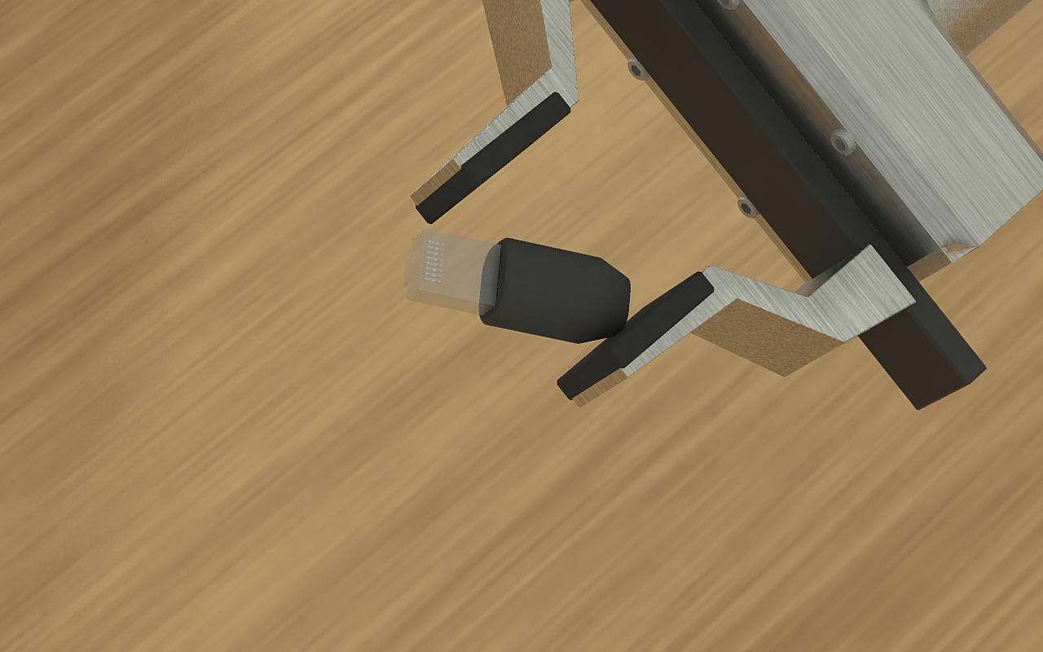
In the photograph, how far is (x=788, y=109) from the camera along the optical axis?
0.66 meters

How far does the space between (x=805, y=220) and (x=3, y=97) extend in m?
0.24

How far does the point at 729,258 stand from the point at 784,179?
119mm

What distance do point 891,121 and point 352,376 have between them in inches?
6.30

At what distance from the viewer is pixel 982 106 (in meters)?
0.66

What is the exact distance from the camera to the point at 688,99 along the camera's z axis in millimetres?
674

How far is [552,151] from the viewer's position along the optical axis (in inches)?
31.92

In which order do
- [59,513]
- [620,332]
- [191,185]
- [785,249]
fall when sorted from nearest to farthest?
[620,332] → [785,249] → [59,513] → [191,185]

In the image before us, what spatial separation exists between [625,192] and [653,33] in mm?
134

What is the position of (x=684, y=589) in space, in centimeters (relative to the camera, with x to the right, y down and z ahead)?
(3.3, 5.3, 72.2)

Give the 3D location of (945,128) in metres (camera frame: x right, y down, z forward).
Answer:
(0.078, -0.036, 0.657)

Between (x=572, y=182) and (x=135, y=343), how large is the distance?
0.11 meters

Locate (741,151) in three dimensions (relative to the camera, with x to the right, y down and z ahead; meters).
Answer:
(0.041, -0.033, 0.672)

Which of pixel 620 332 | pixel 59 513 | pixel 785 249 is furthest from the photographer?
pixel 59 513

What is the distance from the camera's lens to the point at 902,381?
0.68 meters

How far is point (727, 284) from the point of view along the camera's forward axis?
649mm

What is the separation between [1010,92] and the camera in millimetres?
820

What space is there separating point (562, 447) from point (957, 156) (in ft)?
0.43

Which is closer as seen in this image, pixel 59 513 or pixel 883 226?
pixel 883 226

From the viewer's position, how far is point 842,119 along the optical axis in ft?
2.14

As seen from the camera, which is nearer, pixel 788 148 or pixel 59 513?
pixel 788 148

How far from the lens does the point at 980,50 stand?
829 millimetres
